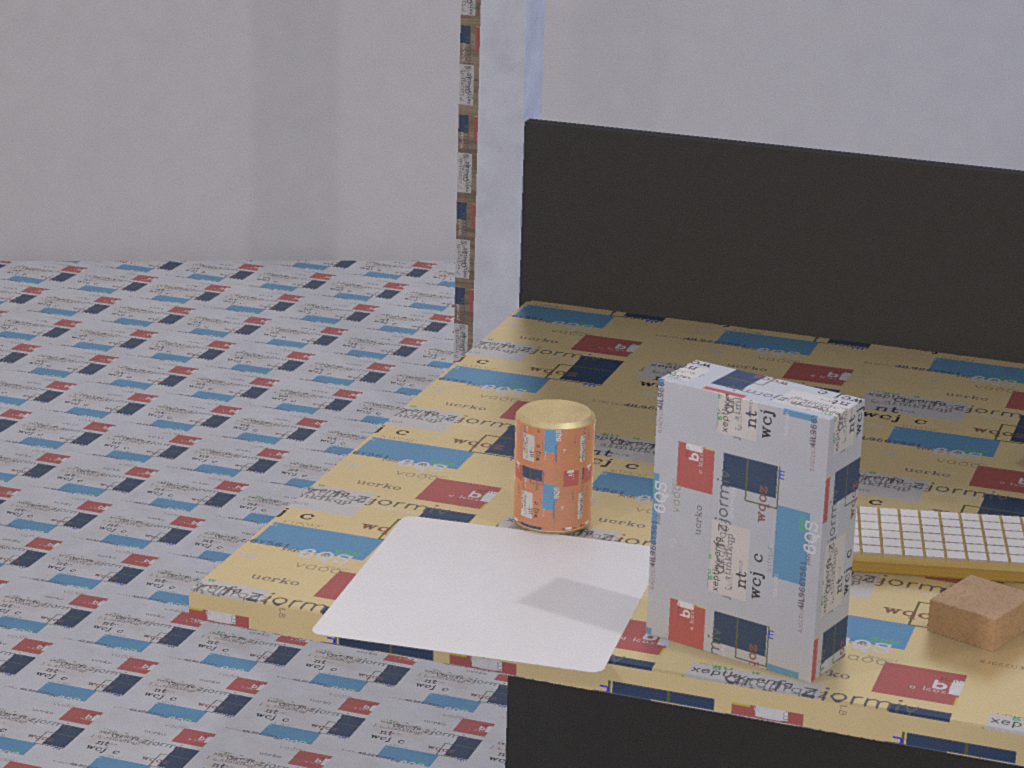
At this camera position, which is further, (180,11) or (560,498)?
(180,11)

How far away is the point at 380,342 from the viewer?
5.246m

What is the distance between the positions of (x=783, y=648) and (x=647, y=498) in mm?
394

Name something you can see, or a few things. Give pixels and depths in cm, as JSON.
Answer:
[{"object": "box", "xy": [754, 518], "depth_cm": 202.9}]

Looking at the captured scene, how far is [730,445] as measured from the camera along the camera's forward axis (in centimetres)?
202.4

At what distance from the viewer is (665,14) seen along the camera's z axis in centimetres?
568.9

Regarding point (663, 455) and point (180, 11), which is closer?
point (663, 455)

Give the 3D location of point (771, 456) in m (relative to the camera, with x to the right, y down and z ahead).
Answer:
(0.208, 0.058, 2.004)

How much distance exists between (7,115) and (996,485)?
11.836ft

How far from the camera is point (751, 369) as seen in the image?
2.789m

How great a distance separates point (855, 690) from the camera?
2.030m

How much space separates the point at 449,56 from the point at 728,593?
373.9 cm

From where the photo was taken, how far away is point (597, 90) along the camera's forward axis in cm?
573.3

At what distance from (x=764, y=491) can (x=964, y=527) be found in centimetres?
37.8

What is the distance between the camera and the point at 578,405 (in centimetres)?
233.3

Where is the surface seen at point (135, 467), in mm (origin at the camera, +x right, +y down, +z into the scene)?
(-683, 152, 4528)

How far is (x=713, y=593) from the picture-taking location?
81.55 inches

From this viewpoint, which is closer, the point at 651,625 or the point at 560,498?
the point at 651,625
